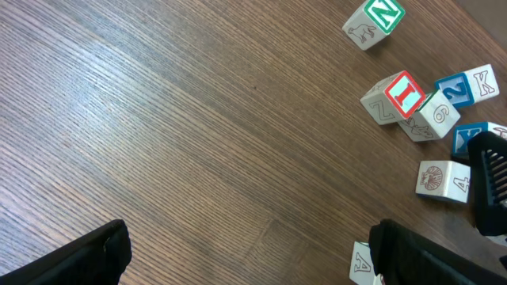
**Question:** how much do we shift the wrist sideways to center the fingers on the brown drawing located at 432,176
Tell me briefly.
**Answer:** 15 centimetres right.

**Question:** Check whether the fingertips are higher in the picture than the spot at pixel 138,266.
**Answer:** Yes.

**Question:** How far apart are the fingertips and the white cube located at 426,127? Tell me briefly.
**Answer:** Around 19 centimetres to the white cube located at 426,127.

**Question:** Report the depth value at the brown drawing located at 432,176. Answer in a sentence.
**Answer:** I'd estimate 22 centimetres.

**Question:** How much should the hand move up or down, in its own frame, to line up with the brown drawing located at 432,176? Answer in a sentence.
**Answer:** The up/down move of the end effector in its own frame that lines it up with the brown drawing located at 432,176 is 5 centimetres down.

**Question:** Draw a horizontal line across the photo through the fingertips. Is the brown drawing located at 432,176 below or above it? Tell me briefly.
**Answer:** The brown drawing located at 432,176 appears above the fingertips in the photo.

